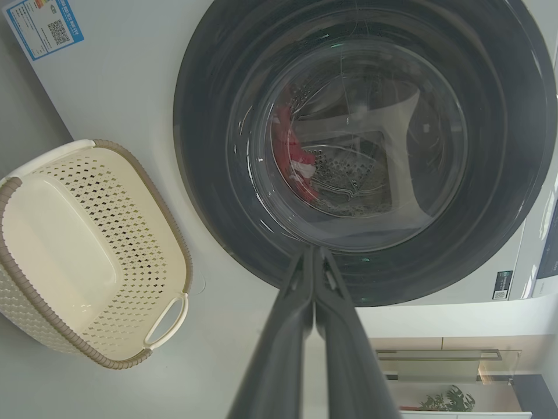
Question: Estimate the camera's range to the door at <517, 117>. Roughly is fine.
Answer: Around 0.26 metres.

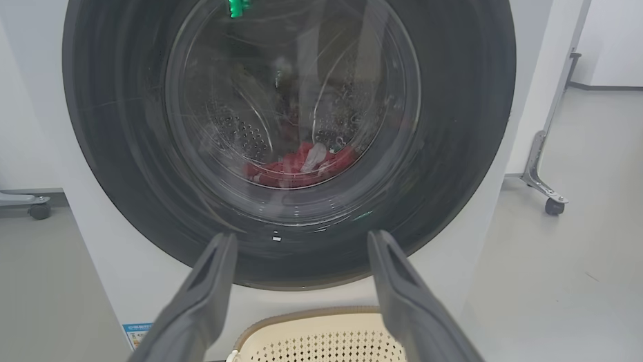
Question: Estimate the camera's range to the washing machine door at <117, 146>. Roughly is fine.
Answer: Around 0.33 metres.

